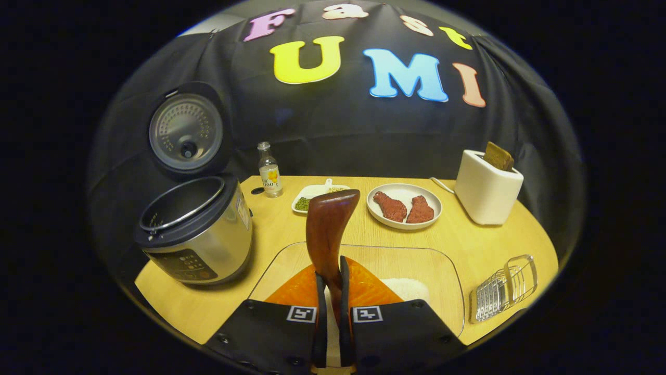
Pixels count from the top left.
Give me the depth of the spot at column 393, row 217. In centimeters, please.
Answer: Around 36.9 centimeters.
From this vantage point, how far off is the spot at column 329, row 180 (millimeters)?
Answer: Around 602 millimeters.
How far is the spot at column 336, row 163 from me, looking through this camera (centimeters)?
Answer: Around 73.6 centimeters.
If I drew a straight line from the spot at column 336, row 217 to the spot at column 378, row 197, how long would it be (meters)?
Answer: Around 0.383 meters.
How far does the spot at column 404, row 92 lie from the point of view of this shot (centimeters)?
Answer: Around 55.9 centimeters.
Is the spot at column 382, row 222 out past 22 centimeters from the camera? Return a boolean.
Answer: True
